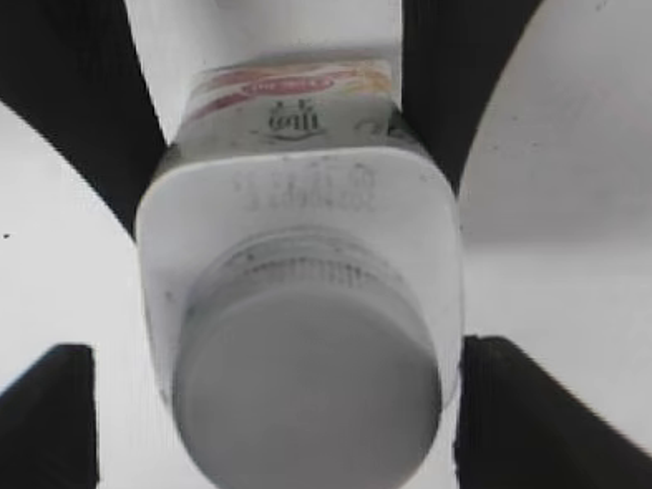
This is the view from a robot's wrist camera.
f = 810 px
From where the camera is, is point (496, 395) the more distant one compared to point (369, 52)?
no
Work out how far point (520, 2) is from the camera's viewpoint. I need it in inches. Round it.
5 inches
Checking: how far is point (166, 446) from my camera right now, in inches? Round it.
10 inches
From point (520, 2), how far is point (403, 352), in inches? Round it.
2 inches
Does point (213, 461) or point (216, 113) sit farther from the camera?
point (216, 113)
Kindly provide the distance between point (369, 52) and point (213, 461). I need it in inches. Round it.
5 inches
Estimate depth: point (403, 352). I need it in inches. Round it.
4 inches
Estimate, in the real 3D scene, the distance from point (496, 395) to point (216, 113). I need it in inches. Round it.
3 inches
